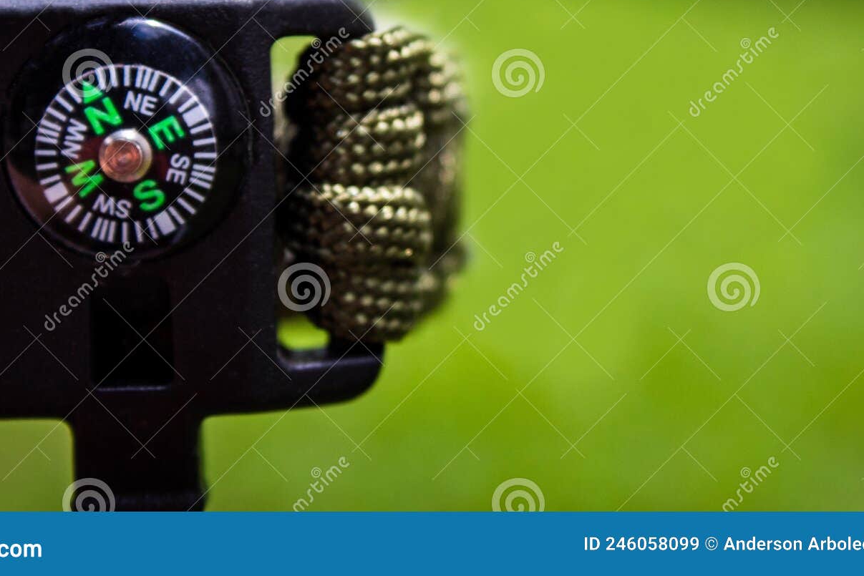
Width across the black compass housing located at <117, 102>, please.
1.6 cm

Width across the compass bezel, please.
1.5 cm

From this vantage point, how far off is the compass bezel?
10.7 cm

